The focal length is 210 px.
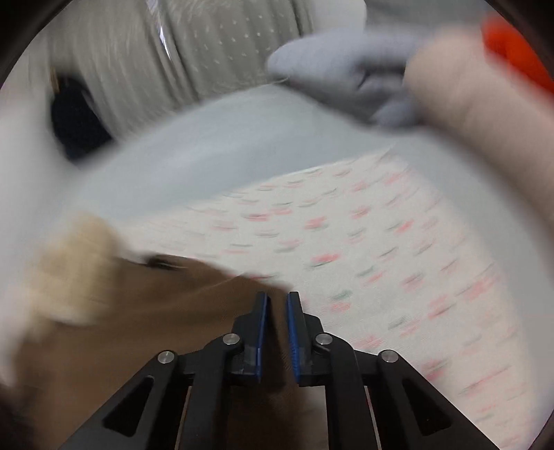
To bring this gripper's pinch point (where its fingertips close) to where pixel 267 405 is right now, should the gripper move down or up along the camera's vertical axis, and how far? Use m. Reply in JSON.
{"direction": "down", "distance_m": 0.056}

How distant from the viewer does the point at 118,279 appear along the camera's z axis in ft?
0.569

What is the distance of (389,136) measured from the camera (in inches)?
11.40

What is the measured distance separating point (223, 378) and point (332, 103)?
1.705ft

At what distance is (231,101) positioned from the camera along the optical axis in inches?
26.98

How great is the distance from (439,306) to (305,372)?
4.79 inches

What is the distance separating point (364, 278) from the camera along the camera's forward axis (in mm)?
150

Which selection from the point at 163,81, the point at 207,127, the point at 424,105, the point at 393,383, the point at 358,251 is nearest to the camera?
the point at 393,383

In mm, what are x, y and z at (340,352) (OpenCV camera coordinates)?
(23, 41, 69)

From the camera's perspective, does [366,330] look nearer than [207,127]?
Yes

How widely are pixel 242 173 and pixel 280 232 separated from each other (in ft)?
0.441

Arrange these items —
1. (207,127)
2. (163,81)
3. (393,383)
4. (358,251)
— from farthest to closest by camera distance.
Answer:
(163,81)
(207,127)
(358,251)
(393,383)

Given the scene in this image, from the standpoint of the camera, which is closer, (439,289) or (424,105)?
(439,289)

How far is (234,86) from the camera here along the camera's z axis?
1.514m

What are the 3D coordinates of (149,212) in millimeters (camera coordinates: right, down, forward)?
(-192, -44, 279)

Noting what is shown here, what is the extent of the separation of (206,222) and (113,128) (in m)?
2.076

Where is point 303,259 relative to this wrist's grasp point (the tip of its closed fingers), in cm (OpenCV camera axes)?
(2.0, -2.1, 4.4)

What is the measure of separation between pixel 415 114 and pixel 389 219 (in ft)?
0.897

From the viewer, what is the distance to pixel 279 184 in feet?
0.816

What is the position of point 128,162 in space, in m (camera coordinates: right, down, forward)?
(-0.459, -0.241, 0.508)

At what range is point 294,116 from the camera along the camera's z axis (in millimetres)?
416

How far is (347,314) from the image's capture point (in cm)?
13.6

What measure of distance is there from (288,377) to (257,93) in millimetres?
892

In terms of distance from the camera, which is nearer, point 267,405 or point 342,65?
point 267,405

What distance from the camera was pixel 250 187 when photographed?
0.846 ft

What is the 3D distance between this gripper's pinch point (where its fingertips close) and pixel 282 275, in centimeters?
4.0

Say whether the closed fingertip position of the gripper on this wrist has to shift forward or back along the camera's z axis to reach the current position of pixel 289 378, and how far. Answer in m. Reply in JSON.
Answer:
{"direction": "back", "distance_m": 0.028}
